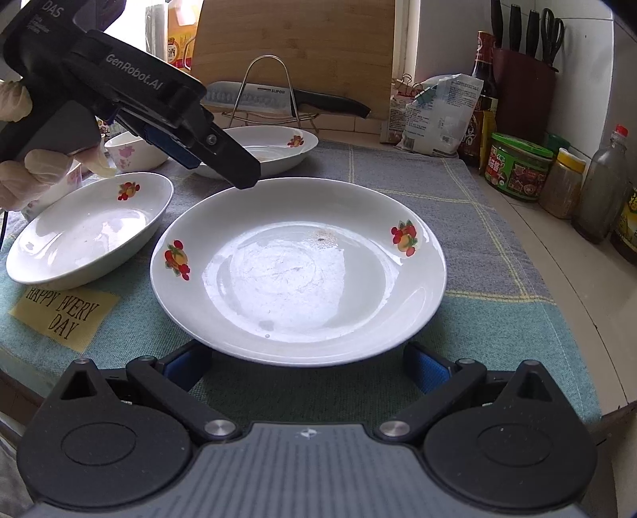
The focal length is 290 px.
From the camera's point of view, which is nearer: the point at (350, 379) or the point at (54, 298)?
the point at (350, 379)
Along the viewing direction, how far away is the point at (283, 196)?
0.244 m
Order the point at (233, 63) and the point at (401, 294) by distance to the camera: which is closest?
the point at (401, 294)
distance from camera to the point at (338, 146)?
0.429 m
the depth at the point at (483, 69)?
0.331 m
Kindly provide the distance between the point at (54, 298) and the point at (233, 63).
0.455 m
The point at (338, 146) from the point at (401, 294), distance?
0.331 m
